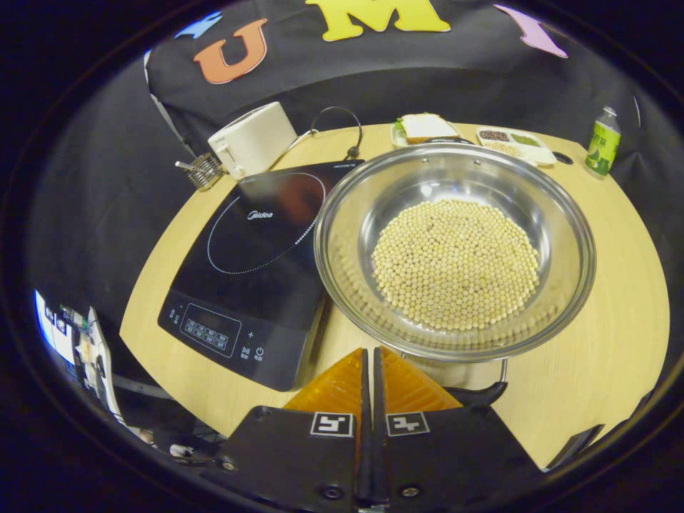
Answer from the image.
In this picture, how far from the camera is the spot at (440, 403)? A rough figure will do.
Around 7 centimetres.
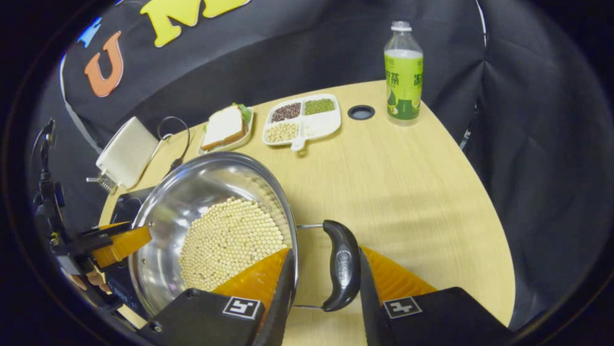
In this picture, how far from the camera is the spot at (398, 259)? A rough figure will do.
Around 19 centimetres.
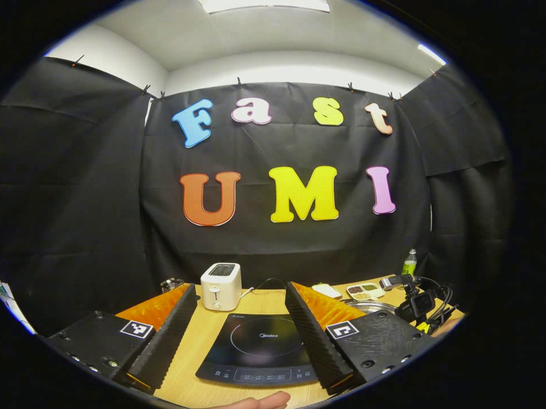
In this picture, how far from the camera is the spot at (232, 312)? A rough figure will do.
Around 55 centimetres.
